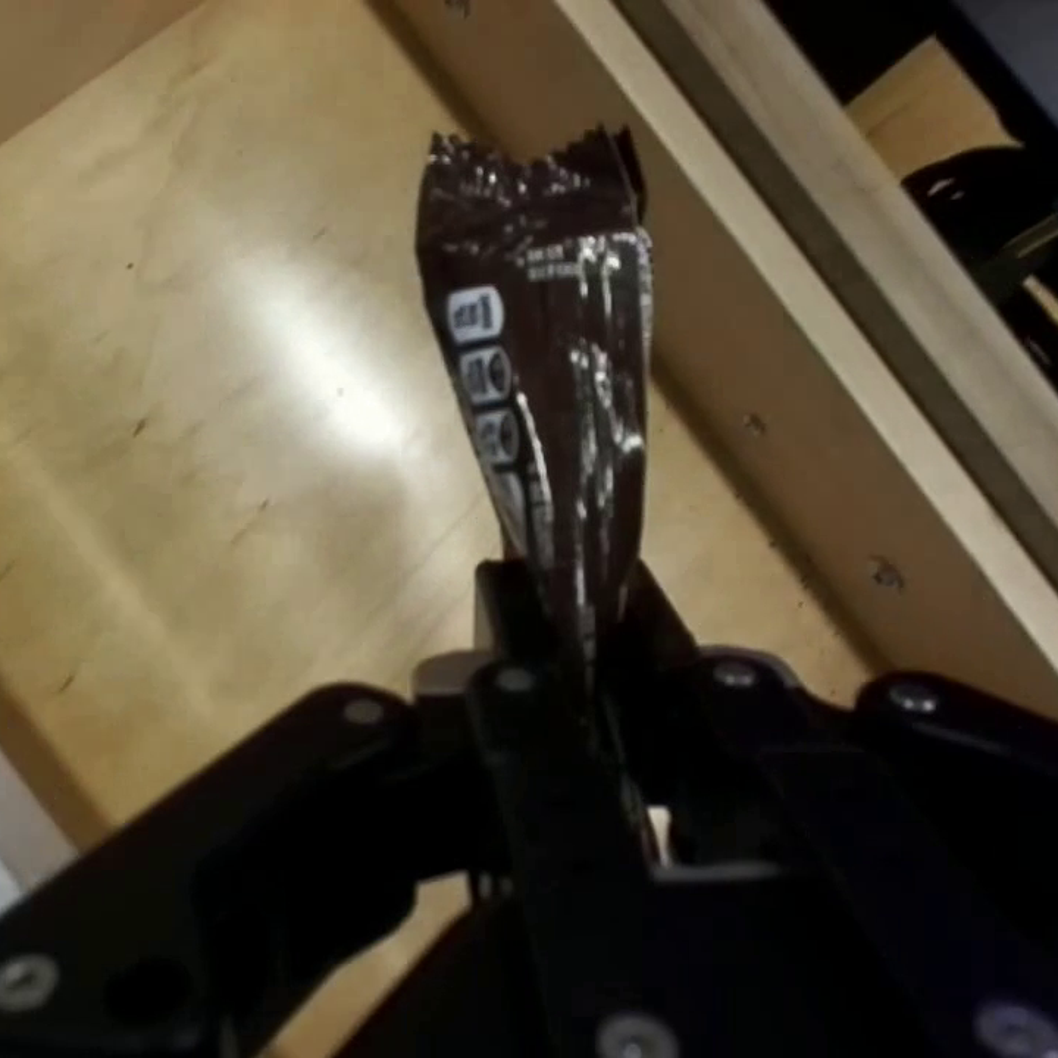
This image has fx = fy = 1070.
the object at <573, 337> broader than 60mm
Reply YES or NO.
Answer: NO
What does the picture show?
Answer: A black robotic gripper holds a shiny dark brown wrapper over an open wooden drawer or box.
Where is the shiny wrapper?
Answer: Between the gripper's jaws
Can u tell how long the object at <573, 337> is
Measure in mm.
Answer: 64mm
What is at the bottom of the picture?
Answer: A black gripper
